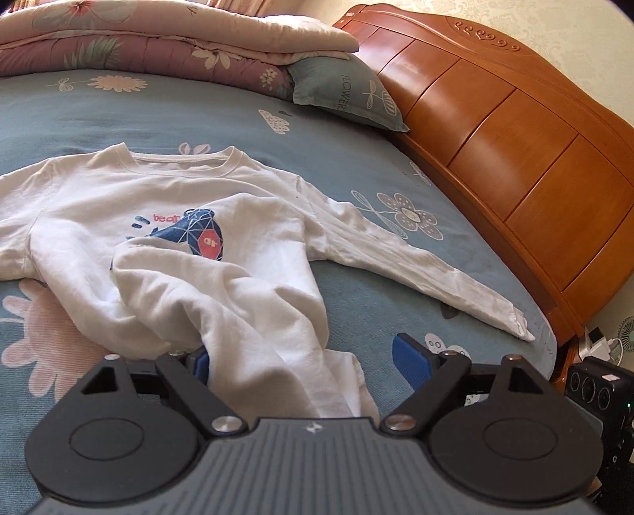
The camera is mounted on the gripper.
1. What's the depth of the spot at (483, 189) in this frame? No need to be exact.
30 inches
2. What's the depth of the spot at (535, 348) in this frame? No need to be exact.
18 inches
3. What's the depth of the spot at (177, 202) in this frame? No need to be exact.
12 inches
4. What's the depth of the spot at (512, 349) in this frame? No need to be exact.
16 inches
5. What's the depth of the spot at (510, 231) in this frame? No need to be exact.
27 inches
6. What's the depth of the spot at (535, 308) in this frame? No need to be exact.
23 inches
7. Find the real distance, not the image one, between the spot at (535, 308) and the spot at (483, 189). No need to be exact.
15 inches
